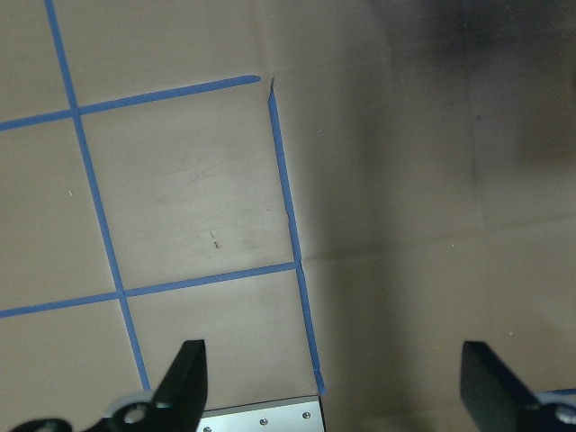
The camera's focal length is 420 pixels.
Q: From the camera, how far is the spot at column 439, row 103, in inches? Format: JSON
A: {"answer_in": 19.7}
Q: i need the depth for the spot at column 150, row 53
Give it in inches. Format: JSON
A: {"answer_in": 19.4}
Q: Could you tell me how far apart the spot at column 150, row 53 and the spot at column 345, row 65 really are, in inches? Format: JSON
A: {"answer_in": 9.1}
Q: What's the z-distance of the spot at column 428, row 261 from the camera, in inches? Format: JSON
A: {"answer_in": 21.2}
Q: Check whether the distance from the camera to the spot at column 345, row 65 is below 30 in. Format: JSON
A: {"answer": true}
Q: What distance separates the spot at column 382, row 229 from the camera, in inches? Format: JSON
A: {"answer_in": 20.9}
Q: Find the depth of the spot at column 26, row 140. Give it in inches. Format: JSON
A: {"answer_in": 20.3}
